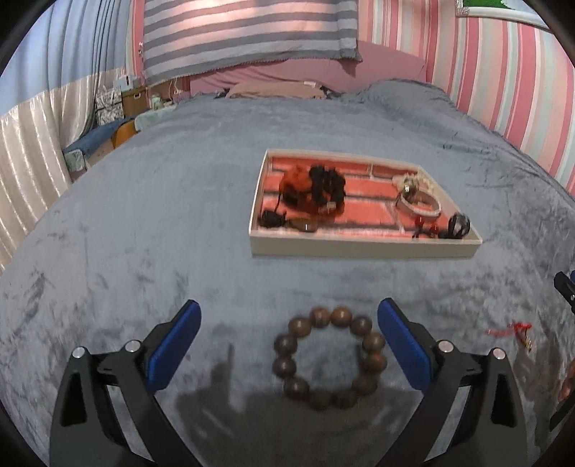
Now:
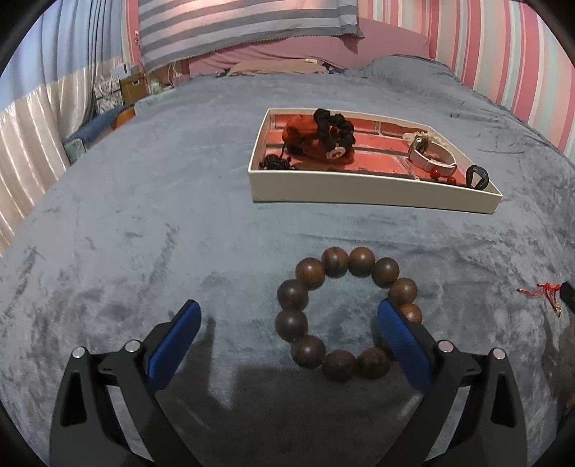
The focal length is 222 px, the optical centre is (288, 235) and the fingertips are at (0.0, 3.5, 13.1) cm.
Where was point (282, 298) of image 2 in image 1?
[277, 348]
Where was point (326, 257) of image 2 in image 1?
[313, 315]
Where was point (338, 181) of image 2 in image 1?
[327, 244]
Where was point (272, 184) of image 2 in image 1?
[269, 243]
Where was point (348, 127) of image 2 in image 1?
[340, 182]
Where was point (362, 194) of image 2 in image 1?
[348, 252]
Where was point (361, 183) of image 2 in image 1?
[347, 245]
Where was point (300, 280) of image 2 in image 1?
[291, 334]
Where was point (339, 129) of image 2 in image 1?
[331, 182]
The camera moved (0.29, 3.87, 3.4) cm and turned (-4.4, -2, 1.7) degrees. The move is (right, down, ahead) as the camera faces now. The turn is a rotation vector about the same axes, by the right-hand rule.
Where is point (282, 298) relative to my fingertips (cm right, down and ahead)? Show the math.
In image 1: (277, 348)
Lens distortion: too large to triangulate
Estimated depth ≈ 13.6 cm
Right of the camera = (x − centre x) × depth / focal length = (282 − 288) × 13.6 / 222 = -0.4 cm
Down from the camera = (y − centre y) × depth / focal length = (298 − 235) × 13.6 / 222 = 3.9 cm
From the fingertips = (right, down, depth) − fingertips = (-0.4, 3.9, 13.6) − (0.0, 3.5, 13.1) = (-0.4, 0.4, 0.5) cm
Between the fingers? yes
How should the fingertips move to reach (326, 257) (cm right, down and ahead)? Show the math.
In image 1: (313, 315)
Lens distortion: too large to triangulate
Estimated depth ≈ 15.1 cm
Right of the camera = (x − centre x) × depth / focal length = (326 − 288) × 15.1 / 222 = 2.6 cm
Down from the camera = (y − centre y) × depth / focal length = (257 − 235) × 15.1 / 222 = 1.5 cm
From the fingertips = (right, down, depth) − fingertips = (2.6, 1.5, 15.1) − (0.0, 3.5, 13.1) = (2.6, -2.0, 2.0) cm
Between the fingers? no
